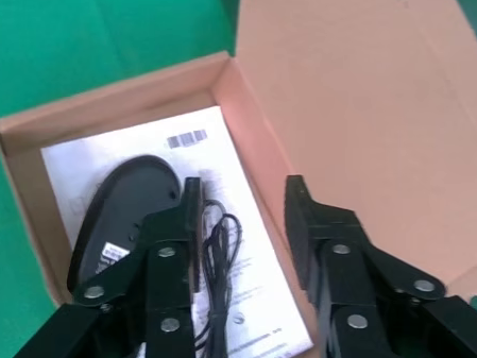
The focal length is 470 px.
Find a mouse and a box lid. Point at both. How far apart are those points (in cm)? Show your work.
Mouse: at (119, 209), depth: about 32.4 cm
Box lid: at (380, 119), depth: about 34.8 cm
Gap across the image: about 20.2 cm
Depth gap = 34.8 - 32.4 = 2.4 cm
Total distance = sqrt(gap across the image^2 + depth gap^2) = sqrt(20.2^2 + 2.4^2) = 20.3 cm
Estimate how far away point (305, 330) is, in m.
0.355
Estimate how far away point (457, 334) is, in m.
0.083
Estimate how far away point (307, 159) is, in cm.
32.0
